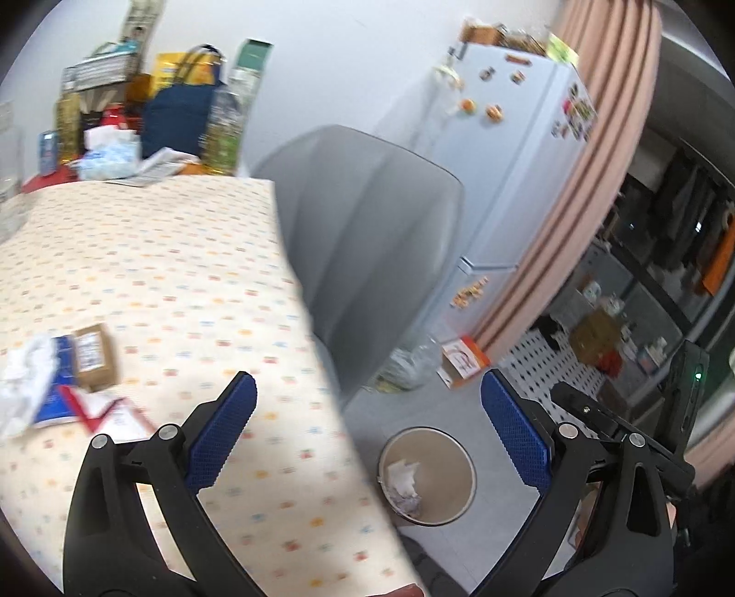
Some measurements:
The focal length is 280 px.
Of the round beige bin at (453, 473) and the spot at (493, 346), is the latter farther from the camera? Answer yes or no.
Yes
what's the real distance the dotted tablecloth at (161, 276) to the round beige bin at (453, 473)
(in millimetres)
713
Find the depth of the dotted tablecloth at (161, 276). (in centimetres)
24.9
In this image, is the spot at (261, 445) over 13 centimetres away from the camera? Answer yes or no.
Yes
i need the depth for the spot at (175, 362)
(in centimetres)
19.0
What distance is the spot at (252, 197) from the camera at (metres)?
0.468
